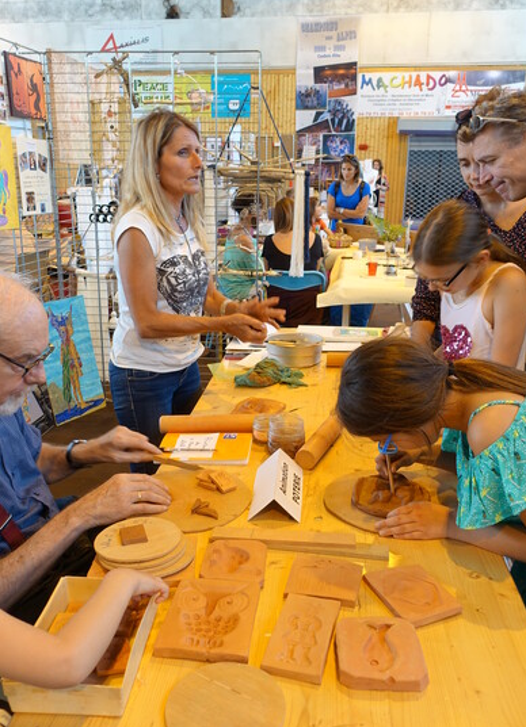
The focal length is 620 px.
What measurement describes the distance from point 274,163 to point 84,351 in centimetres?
183

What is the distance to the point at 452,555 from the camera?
4.25ft

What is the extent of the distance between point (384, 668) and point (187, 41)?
11243 mm

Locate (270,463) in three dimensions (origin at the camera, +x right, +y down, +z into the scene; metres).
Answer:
(0.02, 0.25, 1.56)

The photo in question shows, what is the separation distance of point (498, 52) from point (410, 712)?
11.0 m

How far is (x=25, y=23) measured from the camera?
1069cm

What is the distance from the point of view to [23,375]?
141 centimetres

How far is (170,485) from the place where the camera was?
1541 millimetres

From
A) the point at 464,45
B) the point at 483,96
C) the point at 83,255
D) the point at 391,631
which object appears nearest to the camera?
the point at 391,631

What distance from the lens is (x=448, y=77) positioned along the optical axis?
10049 millimetres

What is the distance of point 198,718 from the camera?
0.89m

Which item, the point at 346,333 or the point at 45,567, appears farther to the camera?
the point at 346,333

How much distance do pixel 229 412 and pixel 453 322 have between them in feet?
2.69

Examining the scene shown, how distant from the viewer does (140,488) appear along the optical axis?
1.43 metres

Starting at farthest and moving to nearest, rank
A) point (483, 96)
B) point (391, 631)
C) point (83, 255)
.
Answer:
point (83, 255), point (483, 96), point (391, 631)

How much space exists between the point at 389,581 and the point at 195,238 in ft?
5.25

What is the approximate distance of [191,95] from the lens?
4.79 meters

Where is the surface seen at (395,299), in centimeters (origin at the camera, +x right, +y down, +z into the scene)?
(93, -45, 440)

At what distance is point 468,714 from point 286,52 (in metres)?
11.1

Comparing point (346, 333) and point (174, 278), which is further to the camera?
point (346, 333)

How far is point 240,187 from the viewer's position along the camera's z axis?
4.45m

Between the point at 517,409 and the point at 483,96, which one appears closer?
the point at 517,409

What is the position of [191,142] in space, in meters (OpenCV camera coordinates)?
(-0.26, -0.80, 2.26)
